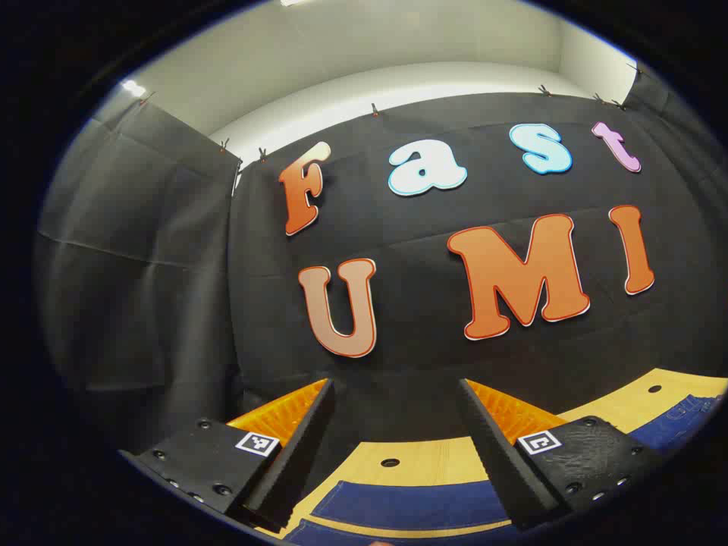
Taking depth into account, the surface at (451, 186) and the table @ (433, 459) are 92.0 cm apart.
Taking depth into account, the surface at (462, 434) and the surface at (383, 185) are 92.8 cm apart.
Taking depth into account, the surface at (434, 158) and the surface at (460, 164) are 7.9 cm apart.
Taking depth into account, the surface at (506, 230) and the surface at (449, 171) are 23.8 cm apart.
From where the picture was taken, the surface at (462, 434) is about 58.1 cm away.
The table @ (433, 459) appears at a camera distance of 51.8 cm.
